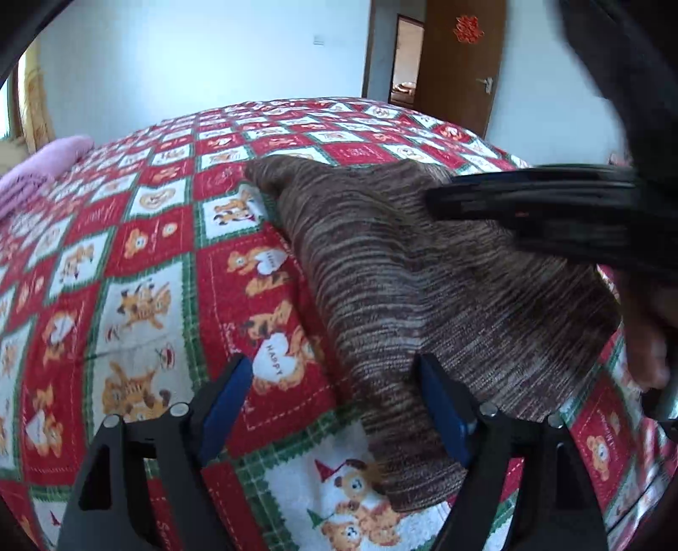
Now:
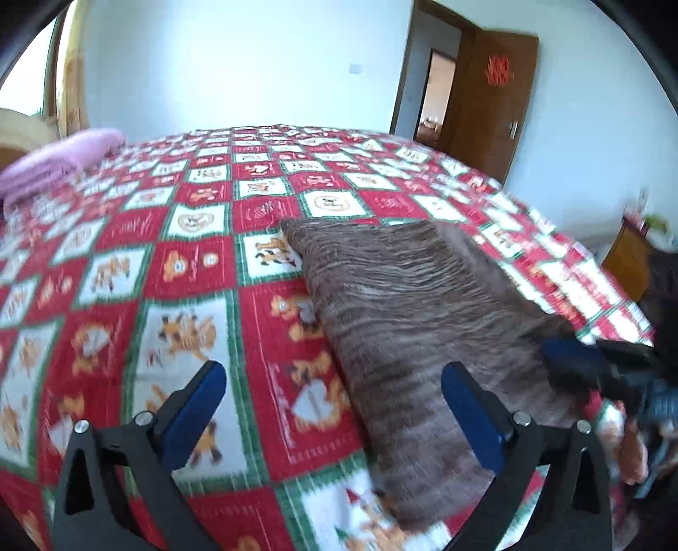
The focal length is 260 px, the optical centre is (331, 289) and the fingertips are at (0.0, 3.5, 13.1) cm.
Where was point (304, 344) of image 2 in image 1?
[262, 297]
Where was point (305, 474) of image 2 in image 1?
[267, 445]
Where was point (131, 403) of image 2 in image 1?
[91, 383]
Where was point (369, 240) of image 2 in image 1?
[346, 181]
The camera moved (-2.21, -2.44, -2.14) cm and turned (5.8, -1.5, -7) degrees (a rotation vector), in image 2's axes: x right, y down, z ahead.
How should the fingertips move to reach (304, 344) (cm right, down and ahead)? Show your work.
Match in image 1: (262, 297)
Lens distortion: small
Corrected for the turn = (262, 297) rotated by (-5.8, 1.5, 7) degrees = (267, 315)
Shift in x = 267 - 304 = -37 px
Pixels from centre = 267 - 331 = -64 px
Depth = (focal length · move right - pixels from centre · move ahead) / shift = (260 · (-2.21) - (-64) · (-2.14)) / (-37) = (-574.6 - 136.96) / (-37) = -711.56 / (-37) = 19.2 cm
Right of the camera ≈ -2.1 cm
Down from the camera ≈ 4.2 cm
From the fingertips = (right, down, depth) - fingertips = (-2.1, 4.2, 19.2) - (0.0, 3.5, 13.1) = (-2.1, 0.7, 6.1) cm
Is that point where the fingertips would close? no
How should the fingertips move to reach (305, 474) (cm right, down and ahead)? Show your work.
Match in image 1: (267, 445)
Lens distortion: too large to triangulate
Estimated depth ≈ 11.7 cm
Right of the camera ≈ -1.4 cm
Down from the camera ≈ 10.2 cm
From the fingertips = (right, down, depth) - fingertips = (-1.4, 10.2, 11.7) - (0.0, 3.5, 13.1) = (-1.4, 6.7, -1.4) cm
Is that point where the fingertips would close? no
